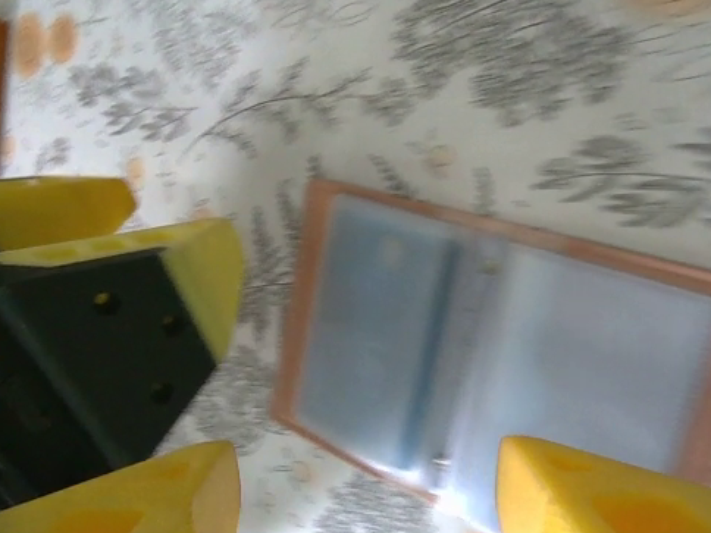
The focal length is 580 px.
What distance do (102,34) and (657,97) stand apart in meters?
0.280

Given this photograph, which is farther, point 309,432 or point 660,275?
point 309,432

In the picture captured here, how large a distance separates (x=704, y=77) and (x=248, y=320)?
193mm

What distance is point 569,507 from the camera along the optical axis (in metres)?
0.068

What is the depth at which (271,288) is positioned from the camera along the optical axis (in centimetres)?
25.0

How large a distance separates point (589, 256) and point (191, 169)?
186 millimetres

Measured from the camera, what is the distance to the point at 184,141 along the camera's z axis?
276 millimetres

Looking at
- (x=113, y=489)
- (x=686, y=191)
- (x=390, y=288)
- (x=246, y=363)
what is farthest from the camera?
(x=246, y=363)

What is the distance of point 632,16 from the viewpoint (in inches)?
6.40

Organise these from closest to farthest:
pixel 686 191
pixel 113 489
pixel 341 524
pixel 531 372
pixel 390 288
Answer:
pixel 113 489 < pixel 686 191 < pixel 531 372 < pixel 390 288 < pixel 341 524

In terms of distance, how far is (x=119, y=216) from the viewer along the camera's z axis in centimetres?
24.5

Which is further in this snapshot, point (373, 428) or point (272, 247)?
point (272, 247)

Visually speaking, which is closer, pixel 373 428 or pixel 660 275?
pixel 660 275

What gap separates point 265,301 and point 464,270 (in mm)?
96

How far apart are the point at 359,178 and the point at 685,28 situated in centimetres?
11.6

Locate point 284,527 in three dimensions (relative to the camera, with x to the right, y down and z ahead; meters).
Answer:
(-0.031, 0.115, 0.254)

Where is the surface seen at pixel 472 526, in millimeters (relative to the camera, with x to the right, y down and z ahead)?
(41, 91, 202)

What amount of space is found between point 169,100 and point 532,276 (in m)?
0.196

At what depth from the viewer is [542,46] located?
0.582 ft

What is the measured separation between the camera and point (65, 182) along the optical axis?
0.229 m

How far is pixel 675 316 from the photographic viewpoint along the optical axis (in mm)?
162

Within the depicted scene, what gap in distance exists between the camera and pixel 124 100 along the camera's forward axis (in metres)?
0.301

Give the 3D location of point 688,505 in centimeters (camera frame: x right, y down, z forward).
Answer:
(3.9, 2.8, 6.8)
